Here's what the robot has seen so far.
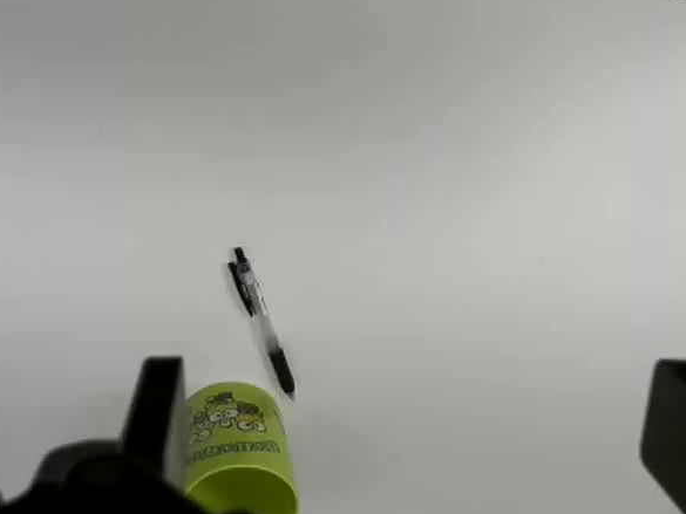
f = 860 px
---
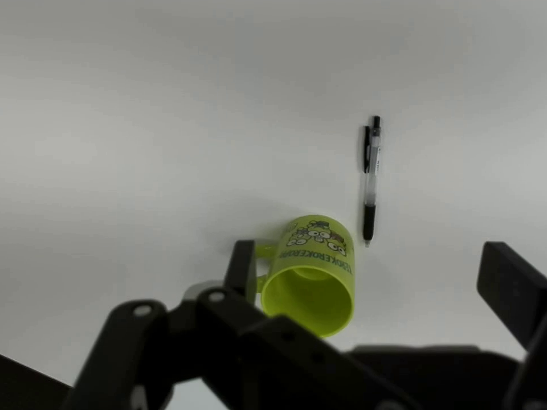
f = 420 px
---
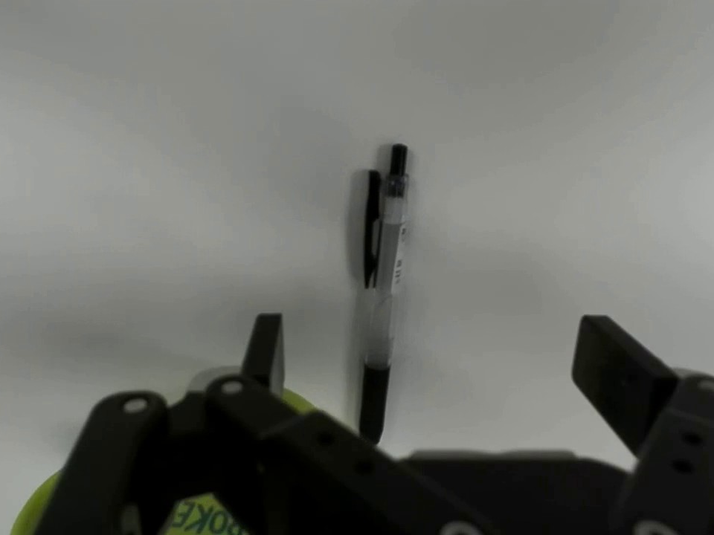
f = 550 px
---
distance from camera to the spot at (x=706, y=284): 0.217 m
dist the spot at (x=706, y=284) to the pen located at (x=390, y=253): 0.123 m
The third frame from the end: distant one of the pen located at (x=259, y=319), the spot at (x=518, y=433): the spot at (x=518, y=433)
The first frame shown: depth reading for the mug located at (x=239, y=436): 0.598 m
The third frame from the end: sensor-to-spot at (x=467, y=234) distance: 0.630 m
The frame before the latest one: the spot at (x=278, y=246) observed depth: 0.426 m
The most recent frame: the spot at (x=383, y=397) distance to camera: 0.234 m
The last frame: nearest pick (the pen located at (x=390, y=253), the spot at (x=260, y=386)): the spot at (x=260, y=386)
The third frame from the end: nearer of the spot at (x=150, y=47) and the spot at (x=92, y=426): the spot at (x=150, y=47)
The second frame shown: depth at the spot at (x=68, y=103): 0.436 m
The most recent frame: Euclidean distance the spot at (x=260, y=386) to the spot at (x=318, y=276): 0.105 m
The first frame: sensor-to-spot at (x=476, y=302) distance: 0.661 m
